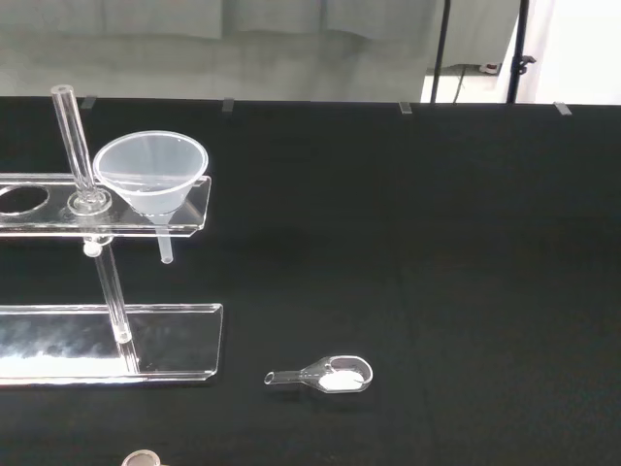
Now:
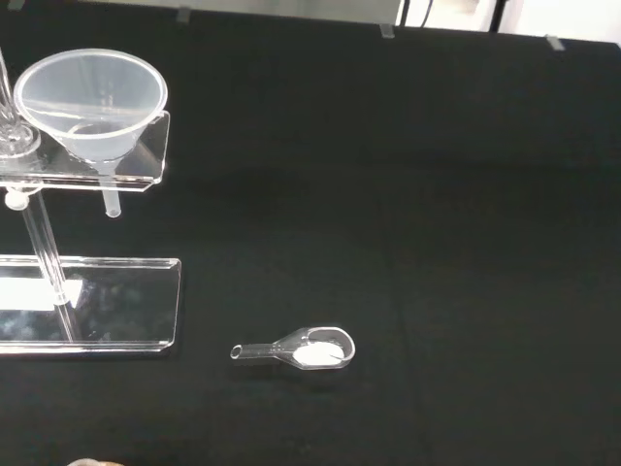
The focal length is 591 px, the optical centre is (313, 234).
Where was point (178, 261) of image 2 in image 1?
[220, 306]
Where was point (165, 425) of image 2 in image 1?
[209, 439]
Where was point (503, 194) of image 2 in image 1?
[511, 242]
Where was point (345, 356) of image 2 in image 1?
[365, 380]
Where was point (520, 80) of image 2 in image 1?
[528, 143]
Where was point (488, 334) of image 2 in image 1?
[496, 362]
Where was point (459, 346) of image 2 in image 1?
[469, 373]
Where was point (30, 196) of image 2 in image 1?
[103, 246]
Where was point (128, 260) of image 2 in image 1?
[179, 306]
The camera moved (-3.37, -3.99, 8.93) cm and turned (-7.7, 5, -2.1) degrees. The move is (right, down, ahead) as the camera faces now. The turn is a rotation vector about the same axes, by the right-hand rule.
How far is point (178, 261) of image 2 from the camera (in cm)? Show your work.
In image 1: (220, 306)
Lens distortion: small
Without the rotation = (220, 306) rotated by (7.7, -5, 2.1) degrees = (166, 222)
Shift in y = 222 - 261 = -39 px
Pixels from centre = 222 - 234 = -12 px
Depth = (focal length * move down - pixels from centre * move ahead) / shift = (591 * (-3.99) - (-12) * 8.93) / (-39) = (-2358.09 - (-107.16)) / (-39) = -2250.93 / (-39) = 57.7 cm
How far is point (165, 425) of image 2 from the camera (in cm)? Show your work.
In image 1: (209, 439)
Lens distortion: small
Without the rotation = (209, 439) rotated by (7.7, -5, 2.1) degrees = (154, 352)
Shift in y = 352 - 425 = -73 px
Pixels from centre = 352 - 234 = 118 px
Depth = (focal length * move down - pixels from centre * move ahead) / shift = (591 * (-3.99) - 118 * 8.93) / (-73) = (-2358.09 - 1053.74) / (-73) = -3411.83 / (-73) = 46.7 cm
